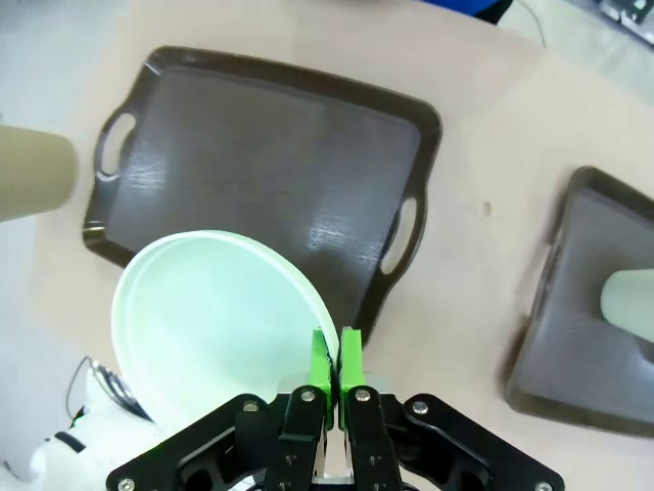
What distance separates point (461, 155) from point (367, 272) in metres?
0.166

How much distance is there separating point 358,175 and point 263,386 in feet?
0.881

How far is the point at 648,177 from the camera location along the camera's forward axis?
351 millimetres

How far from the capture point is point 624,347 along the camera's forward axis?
0.351m

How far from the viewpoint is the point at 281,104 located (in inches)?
15.94

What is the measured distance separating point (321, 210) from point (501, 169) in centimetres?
20.7

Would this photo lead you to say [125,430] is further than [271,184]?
Yes

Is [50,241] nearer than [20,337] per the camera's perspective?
Yes

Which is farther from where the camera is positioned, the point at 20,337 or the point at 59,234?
the point at 20,337

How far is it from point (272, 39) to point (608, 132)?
1.458ft

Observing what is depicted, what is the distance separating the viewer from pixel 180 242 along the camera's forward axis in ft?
0.499

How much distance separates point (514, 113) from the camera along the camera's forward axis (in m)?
0.376

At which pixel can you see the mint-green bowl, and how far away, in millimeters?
(215,317), 174 millimeters

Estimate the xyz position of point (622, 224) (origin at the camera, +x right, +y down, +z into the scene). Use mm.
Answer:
(356, -35, 354)

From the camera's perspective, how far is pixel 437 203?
1.273ft

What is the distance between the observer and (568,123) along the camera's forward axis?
36.7 centimetres

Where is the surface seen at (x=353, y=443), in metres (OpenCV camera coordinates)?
(0.006, 0.051, 0.090)

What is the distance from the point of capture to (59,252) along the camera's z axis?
45.2cm
